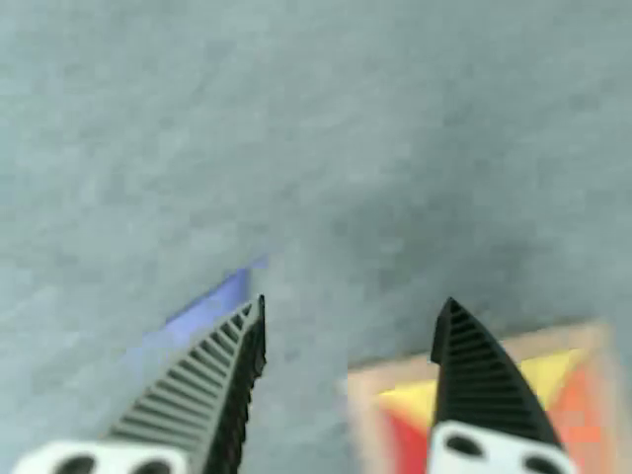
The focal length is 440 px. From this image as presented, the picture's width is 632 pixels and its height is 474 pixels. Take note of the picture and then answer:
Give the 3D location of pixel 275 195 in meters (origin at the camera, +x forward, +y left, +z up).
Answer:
(0.215, 0.020, 0.022)

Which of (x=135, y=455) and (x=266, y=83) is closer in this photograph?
(x=135, y=455)

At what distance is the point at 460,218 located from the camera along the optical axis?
0.727 feet

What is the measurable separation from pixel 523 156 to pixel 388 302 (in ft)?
0.33

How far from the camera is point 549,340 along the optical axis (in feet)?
0.69

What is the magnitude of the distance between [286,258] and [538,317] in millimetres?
126

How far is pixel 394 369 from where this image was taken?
20.4 centimetres

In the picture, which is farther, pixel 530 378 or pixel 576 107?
pixel 576 107

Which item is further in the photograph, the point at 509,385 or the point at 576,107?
the point at 576,107

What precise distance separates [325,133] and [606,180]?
14.4cm

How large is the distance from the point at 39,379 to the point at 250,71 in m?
0.18

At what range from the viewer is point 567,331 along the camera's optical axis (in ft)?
0.70

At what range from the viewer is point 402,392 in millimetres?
203

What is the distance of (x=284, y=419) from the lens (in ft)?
0.68

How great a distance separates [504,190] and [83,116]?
208 mm

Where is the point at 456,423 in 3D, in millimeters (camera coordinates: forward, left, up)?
(77, -24, -32)

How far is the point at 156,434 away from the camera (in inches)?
3.02

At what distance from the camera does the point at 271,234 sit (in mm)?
214

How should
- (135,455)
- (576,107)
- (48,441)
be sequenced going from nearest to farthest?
(135,455), (48,441), (576,107)

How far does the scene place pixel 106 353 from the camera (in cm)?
20.7

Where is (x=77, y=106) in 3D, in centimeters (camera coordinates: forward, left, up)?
(21.3, 11.3, 6.4)

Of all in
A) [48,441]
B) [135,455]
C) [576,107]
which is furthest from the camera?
[576,107]

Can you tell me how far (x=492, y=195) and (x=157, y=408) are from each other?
19.2 centimetres
